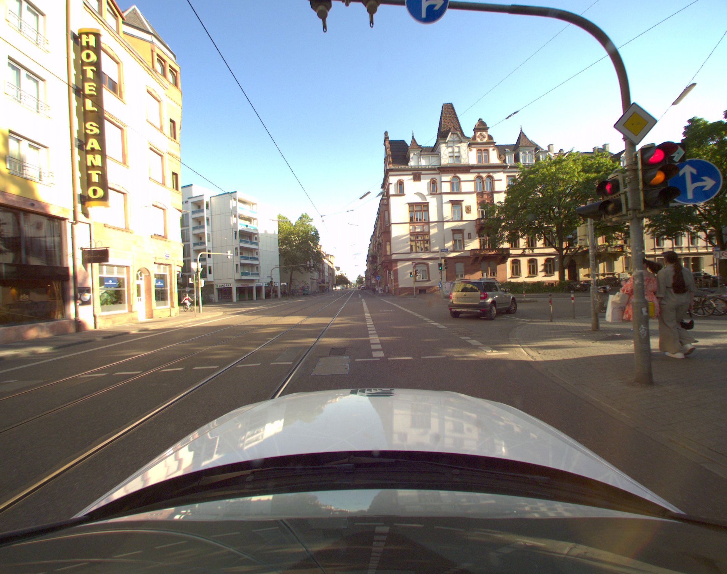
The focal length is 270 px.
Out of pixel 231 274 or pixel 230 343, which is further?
pixel 231 274

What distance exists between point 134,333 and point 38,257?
454 centimetres

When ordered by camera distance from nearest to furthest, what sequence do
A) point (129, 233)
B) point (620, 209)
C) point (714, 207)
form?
point (620, 209) < point (129, 233) < point (714, 207)

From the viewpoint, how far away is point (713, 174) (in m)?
3.58

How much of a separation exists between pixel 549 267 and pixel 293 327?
3905 cm

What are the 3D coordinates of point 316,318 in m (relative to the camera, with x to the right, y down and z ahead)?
(-2.63, 1.66, 13.72)

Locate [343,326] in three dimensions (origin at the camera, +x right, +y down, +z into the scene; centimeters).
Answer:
(-96, 154, 1043)

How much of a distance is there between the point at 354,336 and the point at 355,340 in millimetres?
774

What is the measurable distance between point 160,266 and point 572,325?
22199 millimetres

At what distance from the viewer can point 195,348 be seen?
7524 mm

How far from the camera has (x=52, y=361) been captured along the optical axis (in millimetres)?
7209

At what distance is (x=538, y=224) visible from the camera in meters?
24.8

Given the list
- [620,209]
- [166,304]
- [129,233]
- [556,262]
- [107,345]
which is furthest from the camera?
[556,262]

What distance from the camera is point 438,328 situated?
30.1 feet

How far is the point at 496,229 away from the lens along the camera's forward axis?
3049cm

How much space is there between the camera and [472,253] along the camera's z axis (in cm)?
3627

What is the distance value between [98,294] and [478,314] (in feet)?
57.6

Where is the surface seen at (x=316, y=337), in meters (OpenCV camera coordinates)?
(-1.59, 1.57, 8.25)

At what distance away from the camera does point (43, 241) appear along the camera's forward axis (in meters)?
11.1

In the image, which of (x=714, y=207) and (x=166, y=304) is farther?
(x=714, y=207)

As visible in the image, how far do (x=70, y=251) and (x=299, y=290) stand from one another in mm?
59927

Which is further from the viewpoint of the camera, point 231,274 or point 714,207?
point 231,274

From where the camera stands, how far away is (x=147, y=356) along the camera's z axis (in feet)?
23.5
